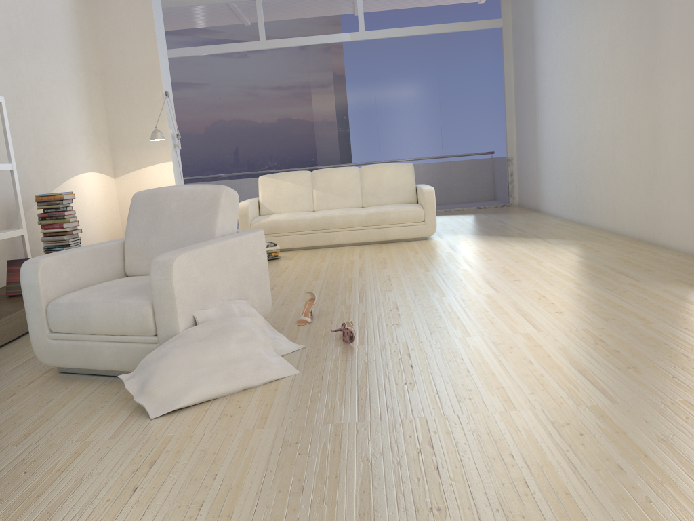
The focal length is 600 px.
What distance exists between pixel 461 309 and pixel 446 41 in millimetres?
6833

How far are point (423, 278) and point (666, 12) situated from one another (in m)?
2.80

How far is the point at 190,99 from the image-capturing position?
13767mm

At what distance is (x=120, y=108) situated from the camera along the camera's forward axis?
6960mm

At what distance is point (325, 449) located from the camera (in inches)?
76.5

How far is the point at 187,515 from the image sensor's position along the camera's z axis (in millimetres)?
1628

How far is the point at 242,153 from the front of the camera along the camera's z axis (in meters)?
14.7

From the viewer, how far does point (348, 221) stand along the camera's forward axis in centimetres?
653

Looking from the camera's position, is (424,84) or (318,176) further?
(424,84)

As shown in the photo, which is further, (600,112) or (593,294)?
(600,112)

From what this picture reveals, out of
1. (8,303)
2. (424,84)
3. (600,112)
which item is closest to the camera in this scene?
(8,303)

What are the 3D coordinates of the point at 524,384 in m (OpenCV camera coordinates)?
(0.69, 0.48, 2.34)

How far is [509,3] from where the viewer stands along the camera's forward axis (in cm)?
910

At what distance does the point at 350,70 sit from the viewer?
368 inches

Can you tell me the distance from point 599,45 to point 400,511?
572cm

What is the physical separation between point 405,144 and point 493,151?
1395 millimetres

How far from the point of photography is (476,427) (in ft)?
6.58

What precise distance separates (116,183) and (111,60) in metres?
1.40

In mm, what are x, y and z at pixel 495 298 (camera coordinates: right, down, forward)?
(921, 234, 3738)

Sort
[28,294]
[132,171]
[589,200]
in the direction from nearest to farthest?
1. [28,294]
2. [589,200]
3. [132,171]

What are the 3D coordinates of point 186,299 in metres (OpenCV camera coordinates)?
(-0.71, 0.17, 2.66)

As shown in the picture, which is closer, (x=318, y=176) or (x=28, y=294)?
(x=28, y=294)

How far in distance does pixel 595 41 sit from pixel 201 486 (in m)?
5.93
